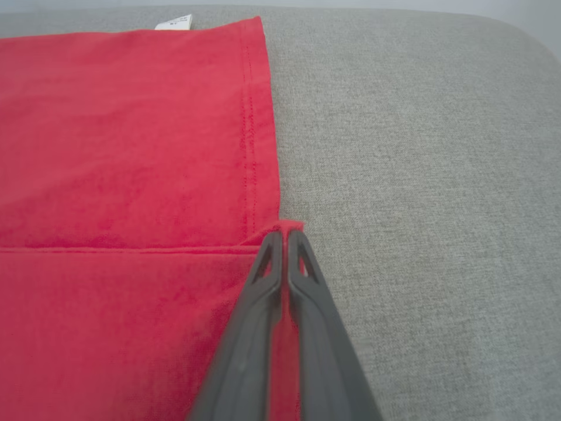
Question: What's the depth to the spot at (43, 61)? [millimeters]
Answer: About 190 millimeters.

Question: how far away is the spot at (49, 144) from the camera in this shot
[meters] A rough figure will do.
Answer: About 0.16 meters.

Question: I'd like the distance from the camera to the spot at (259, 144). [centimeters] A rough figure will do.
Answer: About 16 centimeters.

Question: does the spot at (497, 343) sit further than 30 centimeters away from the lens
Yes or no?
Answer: No.

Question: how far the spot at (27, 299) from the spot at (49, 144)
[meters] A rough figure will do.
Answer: About 0.08 meters.

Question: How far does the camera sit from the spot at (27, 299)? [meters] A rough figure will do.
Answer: About 0.11 meters.

